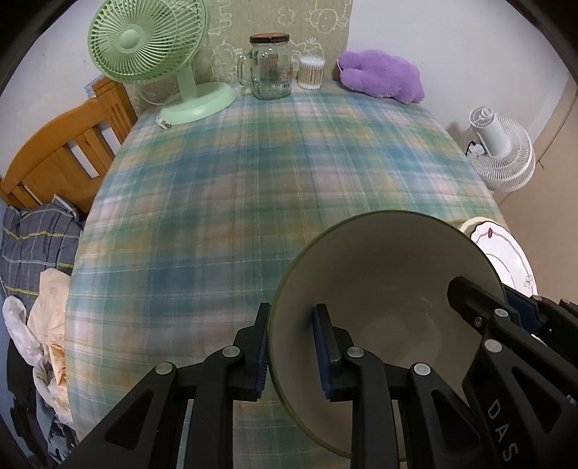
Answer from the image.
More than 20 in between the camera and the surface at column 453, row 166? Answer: Nope
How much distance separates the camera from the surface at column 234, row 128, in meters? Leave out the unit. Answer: 0.313
